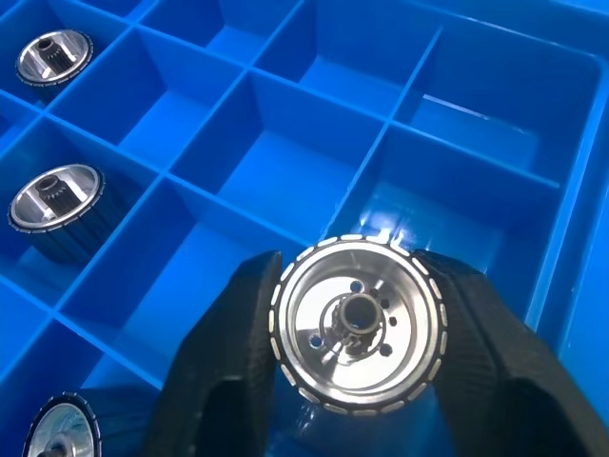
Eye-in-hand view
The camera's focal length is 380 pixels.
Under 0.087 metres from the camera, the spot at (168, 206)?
No
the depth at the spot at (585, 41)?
0.119 metres
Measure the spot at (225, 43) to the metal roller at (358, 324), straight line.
0.164 metres
